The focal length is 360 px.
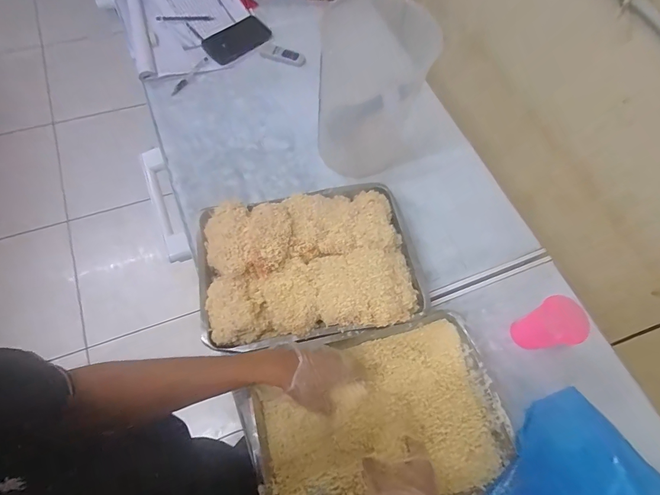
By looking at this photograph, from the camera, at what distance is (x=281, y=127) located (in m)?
0.827

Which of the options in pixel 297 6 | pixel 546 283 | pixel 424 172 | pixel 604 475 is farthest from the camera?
pixel 297 6

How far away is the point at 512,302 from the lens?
0.705 m

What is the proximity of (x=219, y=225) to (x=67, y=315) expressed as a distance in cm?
166.1

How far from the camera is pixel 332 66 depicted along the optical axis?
0.718 meters

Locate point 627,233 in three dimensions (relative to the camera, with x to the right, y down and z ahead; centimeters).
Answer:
(64.9, -2.9, 81.2)

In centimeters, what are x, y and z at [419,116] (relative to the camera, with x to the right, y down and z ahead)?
(20.8, -30.4, 86.0)

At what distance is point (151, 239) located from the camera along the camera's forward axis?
1.672 metres

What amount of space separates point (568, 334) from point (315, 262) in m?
0.427

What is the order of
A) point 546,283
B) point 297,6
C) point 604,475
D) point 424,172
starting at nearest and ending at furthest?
point 604,475, point 546,283, point 424,172, point 297,6

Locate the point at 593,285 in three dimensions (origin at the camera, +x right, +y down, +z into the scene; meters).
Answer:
(0.646, 0.094, 0.904)

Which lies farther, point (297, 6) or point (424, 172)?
point (297, 6)

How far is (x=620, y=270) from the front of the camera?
0.842 meters

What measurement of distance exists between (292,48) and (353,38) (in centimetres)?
31.7

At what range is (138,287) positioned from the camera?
1.620 meters

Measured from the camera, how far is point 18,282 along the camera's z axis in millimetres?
1659

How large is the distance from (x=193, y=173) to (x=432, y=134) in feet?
1.814

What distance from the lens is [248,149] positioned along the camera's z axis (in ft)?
2.650

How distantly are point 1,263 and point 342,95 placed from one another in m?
1.819

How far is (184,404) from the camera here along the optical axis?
42.5 centimetres

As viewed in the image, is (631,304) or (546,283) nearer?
(546,283)

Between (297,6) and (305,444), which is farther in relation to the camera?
(297,6)

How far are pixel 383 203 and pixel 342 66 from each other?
0.278m
